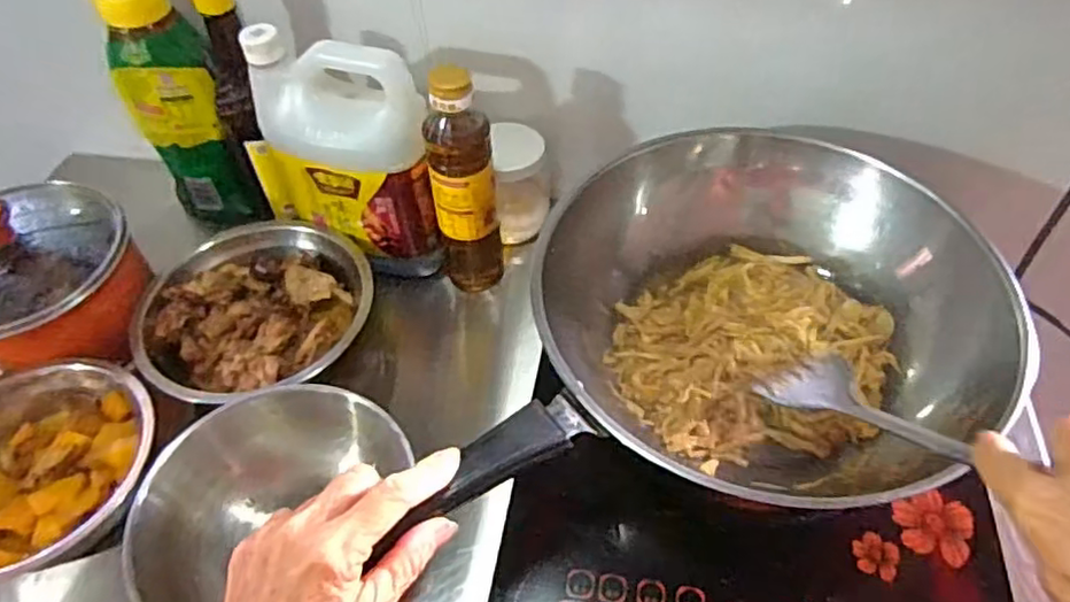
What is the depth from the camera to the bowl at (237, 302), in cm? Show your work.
Opposite edges: (129, 345), (373, 275)
Real size across the line of sight ≈ 22.1 cm
Size in pixels = √((373 - 129)² + (345 - 275)²) = 254 px
Focal length ≈ 740 px
Depth = focal length · real size / size in pixels = 740 · 22.1 / 254 = 64.4 cm
